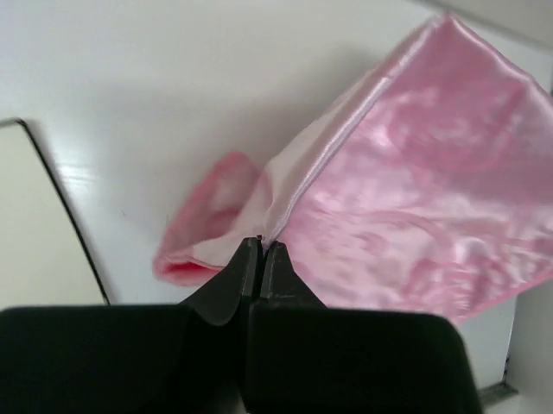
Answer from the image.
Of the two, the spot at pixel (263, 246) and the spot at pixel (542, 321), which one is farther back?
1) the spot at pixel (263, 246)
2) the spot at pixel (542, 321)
2
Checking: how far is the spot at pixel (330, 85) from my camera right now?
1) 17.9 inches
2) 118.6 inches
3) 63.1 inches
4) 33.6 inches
1
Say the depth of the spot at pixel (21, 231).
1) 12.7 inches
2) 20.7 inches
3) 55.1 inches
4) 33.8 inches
1
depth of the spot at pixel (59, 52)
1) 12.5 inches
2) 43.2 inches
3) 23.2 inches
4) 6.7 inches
1
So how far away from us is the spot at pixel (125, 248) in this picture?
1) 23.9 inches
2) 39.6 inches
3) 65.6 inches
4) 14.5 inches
4
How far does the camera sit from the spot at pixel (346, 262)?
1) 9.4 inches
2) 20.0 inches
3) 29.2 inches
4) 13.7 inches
4
